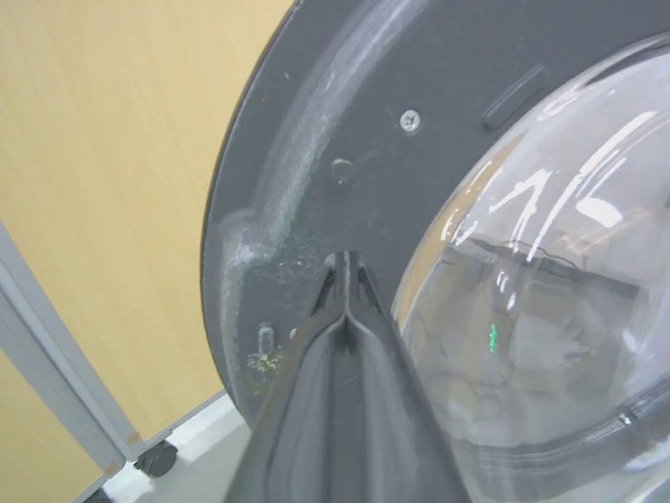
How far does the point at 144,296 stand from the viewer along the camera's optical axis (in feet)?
2.019

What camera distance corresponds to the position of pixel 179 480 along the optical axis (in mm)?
678

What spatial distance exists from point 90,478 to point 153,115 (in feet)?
2.146

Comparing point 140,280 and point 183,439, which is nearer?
point 140,280

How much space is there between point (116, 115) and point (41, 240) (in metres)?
0.210

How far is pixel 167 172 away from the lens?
23.04 inches

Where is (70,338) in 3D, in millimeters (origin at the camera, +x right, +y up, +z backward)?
(-418, -138, -550)

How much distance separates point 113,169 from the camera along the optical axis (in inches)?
20.86

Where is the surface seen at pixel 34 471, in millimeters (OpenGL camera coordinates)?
(-488, -357, -552)

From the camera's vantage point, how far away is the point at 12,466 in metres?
0.526

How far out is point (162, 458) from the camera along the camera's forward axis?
70.0 cm

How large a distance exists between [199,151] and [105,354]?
0.385 metres

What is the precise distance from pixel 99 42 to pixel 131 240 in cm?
29.4

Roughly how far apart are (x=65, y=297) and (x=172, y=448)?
394 millimetres

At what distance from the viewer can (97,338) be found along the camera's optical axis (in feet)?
1.900

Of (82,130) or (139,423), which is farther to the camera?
(139,423)

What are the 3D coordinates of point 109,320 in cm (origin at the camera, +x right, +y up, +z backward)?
(-37.9, -11.5, -58.5)

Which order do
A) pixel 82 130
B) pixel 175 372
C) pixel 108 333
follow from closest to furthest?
pixel 82 130
pixel 108 333
pixel 175 372

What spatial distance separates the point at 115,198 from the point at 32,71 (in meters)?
0.193

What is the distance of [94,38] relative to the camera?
465 mm

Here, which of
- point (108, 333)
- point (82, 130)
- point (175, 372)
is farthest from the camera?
point (175, 372)

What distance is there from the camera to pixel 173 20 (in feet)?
1.707
